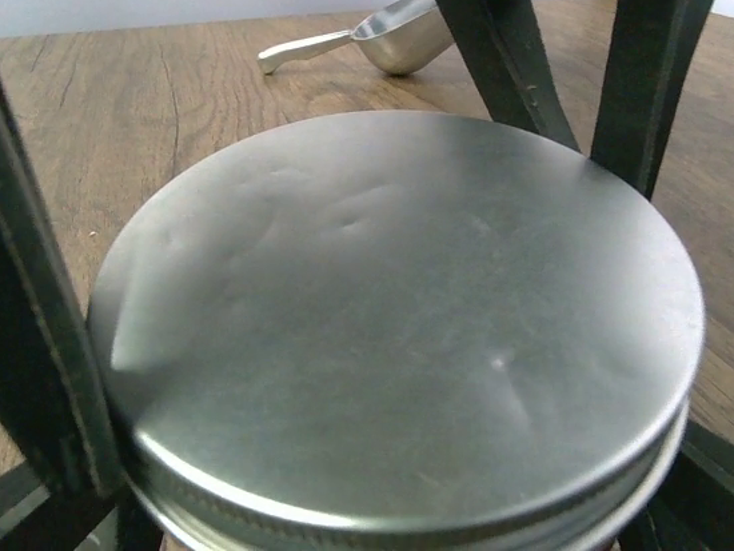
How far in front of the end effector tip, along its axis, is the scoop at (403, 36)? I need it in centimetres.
26.9 cm from the fingertips.
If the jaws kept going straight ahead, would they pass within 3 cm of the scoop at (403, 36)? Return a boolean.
False
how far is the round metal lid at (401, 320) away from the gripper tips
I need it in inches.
Approximately 1.6 in.
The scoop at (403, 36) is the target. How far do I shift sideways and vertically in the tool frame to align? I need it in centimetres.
Move the gripper 1.0 cm right and 4.4 cm up.
